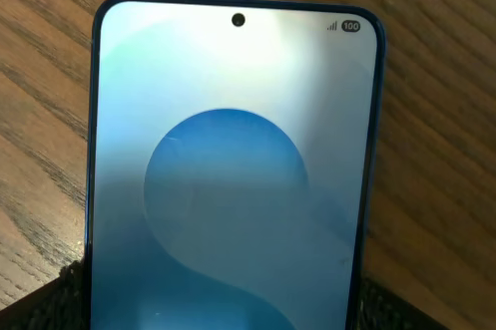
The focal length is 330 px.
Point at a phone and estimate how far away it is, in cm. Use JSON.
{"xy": [235, 82], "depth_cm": 8.0}
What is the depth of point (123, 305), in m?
0.086
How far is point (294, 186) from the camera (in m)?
0.082
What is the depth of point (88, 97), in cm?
9.2
